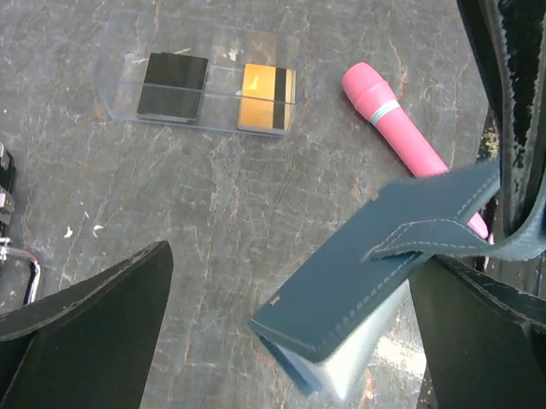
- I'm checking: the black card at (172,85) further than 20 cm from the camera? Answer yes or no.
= yes
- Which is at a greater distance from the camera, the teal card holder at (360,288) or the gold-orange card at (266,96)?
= gold-orange card
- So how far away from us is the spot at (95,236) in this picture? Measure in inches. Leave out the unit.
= 15.1
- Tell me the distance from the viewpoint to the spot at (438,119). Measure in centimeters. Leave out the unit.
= 49.1
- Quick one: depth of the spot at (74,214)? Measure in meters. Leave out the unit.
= 0.389
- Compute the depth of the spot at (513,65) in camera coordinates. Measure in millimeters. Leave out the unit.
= 77
